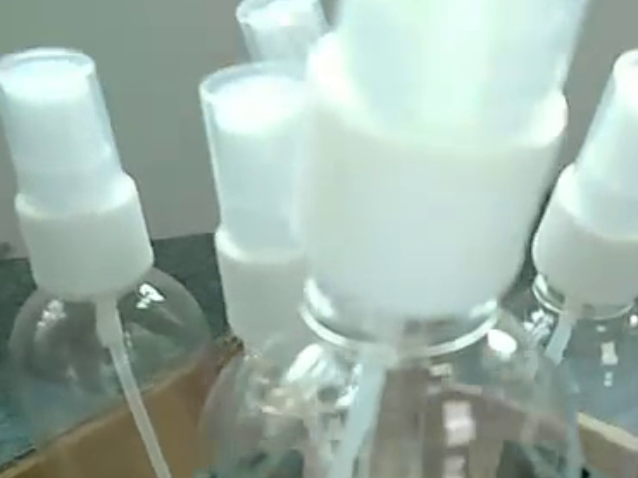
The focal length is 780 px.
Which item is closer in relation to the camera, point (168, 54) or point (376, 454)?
point (376, 454)

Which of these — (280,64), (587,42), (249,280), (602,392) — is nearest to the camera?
(249,280)

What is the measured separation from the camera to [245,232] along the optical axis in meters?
0.12

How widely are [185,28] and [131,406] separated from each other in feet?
0.74

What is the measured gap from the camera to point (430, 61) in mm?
72

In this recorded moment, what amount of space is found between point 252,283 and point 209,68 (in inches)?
10.16

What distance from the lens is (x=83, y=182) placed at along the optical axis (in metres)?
0.15

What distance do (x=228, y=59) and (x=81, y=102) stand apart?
226 mm

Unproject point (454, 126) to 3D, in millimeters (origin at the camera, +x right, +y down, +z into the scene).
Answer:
(13, -11, 74)

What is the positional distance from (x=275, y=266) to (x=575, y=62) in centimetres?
32.5

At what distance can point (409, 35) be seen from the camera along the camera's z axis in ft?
0.24

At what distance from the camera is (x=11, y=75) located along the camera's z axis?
0.15 metres

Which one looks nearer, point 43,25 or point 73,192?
point 73,192

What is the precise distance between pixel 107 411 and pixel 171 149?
225 millimetres

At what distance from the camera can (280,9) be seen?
0.17 meters

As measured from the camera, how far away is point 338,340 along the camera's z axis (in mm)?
89

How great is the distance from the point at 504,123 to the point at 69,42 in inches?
12.15

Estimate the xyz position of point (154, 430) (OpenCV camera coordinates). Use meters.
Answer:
(-0.036, 0.042, 0.175)

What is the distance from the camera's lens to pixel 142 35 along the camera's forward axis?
354 millimetres

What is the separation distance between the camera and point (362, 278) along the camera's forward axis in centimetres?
8.4

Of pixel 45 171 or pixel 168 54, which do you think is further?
pixel 168 54

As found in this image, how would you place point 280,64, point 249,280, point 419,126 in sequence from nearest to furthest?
1. point 419,126
2. point 249,280
3. point 280,64

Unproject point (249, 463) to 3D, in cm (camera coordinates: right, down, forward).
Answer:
(-0.8, 2.7, 9.4)
